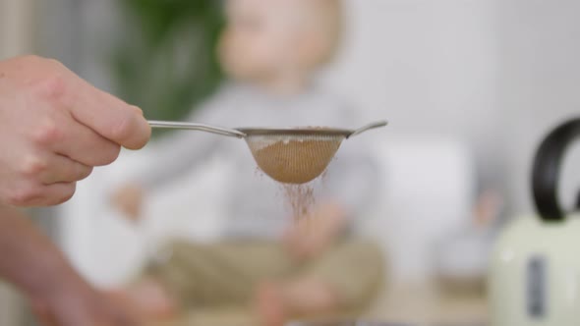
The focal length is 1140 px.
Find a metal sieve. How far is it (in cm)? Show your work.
Position in the image: (285, 146)
Endpoints: (149, 123), (385, 125)
Apparent size = sqrt((385 - 149)**2 + (125 - 123)**2) = 236 px
Physical size ~ 16.1 cm
Distance from the camera = focal length * physical size / apparent size = 1140 * 16.1 / 236 = 77.8 cm
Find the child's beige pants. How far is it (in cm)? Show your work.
Position in the image: (264, 265)
Endpoints: (146, 273), (382, 269)
Apparent size = sqrt((382 - 146)**2 + (273 - 269)**2) = 236 px
Physical size ~ 34.3 cm
Distance from the camera = focal length * physical size / apparent size = 1140 * 34.3 / 236 = 165.7 cm
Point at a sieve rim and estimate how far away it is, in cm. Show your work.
Position in the image: (296, 132)
Endpoints: (236, 129), (352, 132)
Apparent size = sqrt((352 - 236)**2 + (132 - 129)**2) = 116 px
Physical size ~ 7.7 cm
Distance from the camera = focal length * physical size / apparent size = 1140 * 7.7 / 116 = 75.7 cm
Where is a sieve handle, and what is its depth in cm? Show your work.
Position in the image: (197, 128)
Endpoints: (147, 121), (245, 134)
Apparent size = sqrt((245 - 147)**2 + (134 - 121)**2) = 99 px
Physical size ~ 6.2 cm
Distance from the camera = focal length * physical size / apparent size = 1140 * 6.2 / 99 = 71.4 cm
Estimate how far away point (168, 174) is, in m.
1.899
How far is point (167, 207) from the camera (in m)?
2.145
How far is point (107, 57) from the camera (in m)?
2.317
